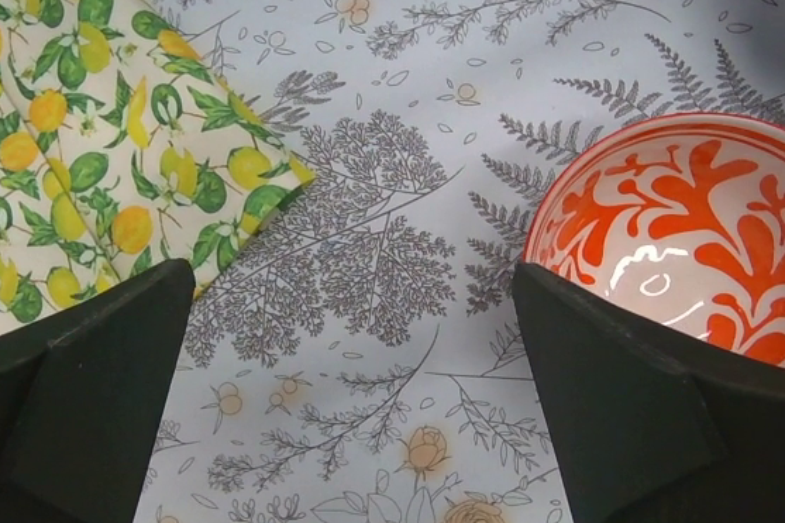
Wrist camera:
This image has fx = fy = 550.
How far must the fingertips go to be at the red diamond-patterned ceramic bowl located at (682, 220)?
It's 14.7 cm.
